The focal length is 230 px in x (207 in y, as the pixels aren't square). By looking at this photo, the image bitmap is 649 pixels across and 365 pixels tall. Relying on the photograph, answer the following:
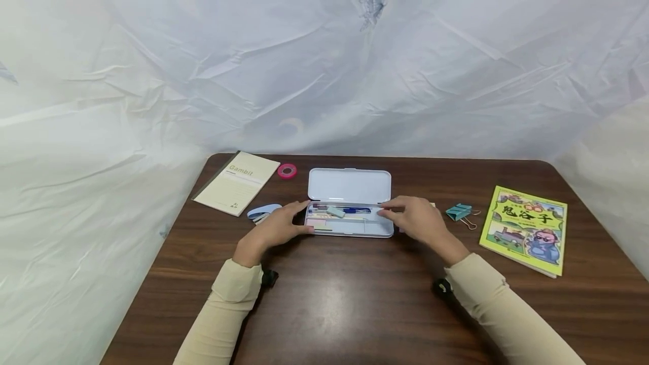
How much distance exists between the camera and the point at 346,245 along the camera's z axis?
1.723 ft

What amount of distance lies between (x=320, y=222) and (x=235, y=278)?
219mm

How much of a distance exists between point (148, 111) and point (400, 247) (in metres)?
0.61

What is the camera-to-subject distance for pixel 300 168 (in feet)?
2.25

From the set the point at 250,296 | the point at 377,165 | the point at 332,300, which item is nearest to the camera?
the point at 250,296

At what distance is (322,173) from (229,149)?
0.32 m

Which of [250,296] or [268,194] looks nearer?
[250,296]

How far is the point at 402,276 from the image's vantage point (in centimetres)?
46.8

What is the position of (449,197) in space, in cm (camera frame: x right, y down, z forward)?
(31.0, 4.5, 57.8)

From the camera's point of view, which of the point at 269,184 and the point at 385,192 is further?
the point at 269,184

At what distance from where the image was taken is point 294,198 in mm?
613

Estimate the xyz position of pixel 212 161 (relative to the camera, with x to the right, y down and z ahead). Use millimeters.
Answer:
(-326, -62, 689)

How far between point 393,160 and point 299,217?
0.35 m

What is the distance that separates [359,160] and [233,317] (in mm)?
533

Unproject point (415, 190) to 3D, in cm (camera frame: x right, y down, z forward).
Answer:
(23.3, 2.7, 59.8)

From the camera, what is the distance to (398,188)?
1.981 ft

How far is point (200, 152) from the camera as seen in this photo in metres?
0.65

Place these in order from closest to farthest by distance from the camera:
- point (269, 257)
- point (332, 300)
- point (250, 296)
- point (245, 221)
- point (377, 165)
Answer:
point (250, 296), point (332, 300), point (269, 257), point (245, 221), point (377, 165)

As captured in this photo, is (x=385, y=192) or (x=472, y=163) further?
(x=472, y=163)

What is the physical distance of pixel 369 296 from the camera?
451 millimetres

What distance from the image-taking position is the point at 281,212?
0.48 m

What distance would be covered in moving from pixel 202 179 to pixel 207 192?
6.5cm

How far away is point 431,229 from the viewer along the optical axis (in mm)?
415
